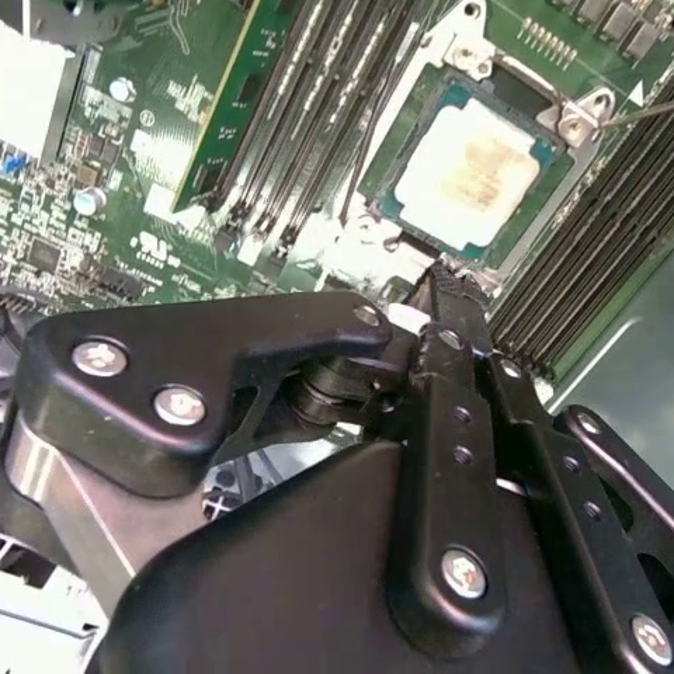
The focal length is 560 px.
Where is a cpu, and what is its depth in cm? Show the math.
Position in the image: (468, 172)
Edge pixels: (430, 233), (504, 120)
Size in pixels = sqrt((504 - 430)^2 + (233 - 120)^2) = 135 px
Actual size ≈ 4.8 cm
Distance from the camera = focal length * actual size / size in pixels = 560 * 4.8 / 135 = 19.9 cm
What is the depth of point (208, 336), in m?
0.084
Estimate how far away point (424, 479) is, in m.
0.074
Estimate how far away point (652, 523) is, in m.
0.101
